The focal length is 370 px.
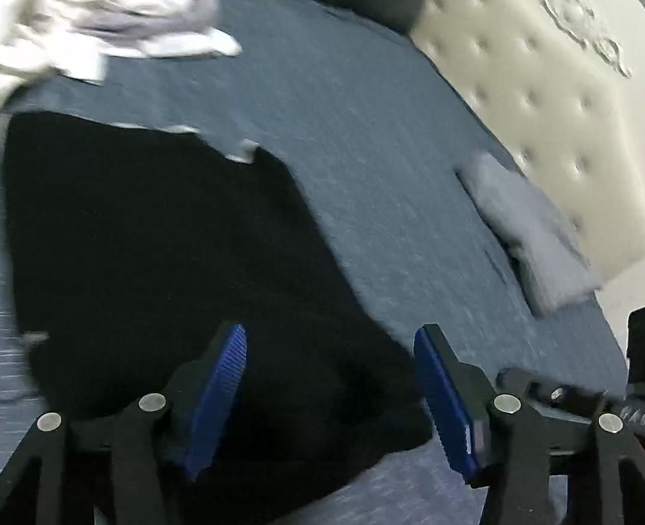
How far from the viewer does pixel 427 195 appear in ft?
1.672

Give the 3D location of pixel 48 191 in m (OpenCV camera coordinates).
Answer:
(-0.181, -0.042, 0.198)

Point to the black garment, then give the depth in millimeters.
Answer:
(170, 276), 228 millimeters

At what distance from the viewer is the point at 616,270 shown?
64.4cm

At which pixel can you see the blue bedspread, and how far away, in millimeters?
(376, 132), 534 millimeters

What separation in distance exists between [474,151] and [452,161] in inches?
4.36

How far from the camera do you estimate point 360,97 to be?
1.874 feet

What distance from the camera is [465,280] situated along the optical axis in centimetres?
44.8

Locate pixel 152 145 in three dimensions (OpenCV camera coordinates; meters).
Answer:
(-0.135, -0.090, 0.266)

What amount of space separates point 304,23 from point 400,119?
0.276 m

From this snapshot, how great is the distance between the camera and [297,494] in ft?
0.685

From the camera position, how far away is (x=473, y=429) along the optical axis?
6.9cm

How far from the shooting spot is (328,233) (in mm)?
362

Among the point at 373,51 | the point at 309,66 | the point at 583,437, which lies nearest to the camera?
the point at 583,437

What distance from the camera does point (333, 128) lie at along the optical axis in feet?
1.546

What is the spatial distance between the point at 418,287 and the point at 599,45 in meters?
0.716

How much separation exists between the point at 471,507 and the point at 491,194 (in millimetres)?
444

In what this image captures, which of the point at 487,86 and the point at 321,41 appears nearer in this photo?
the point at 321,41

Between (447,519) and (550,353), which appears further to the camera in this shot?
(550,353)
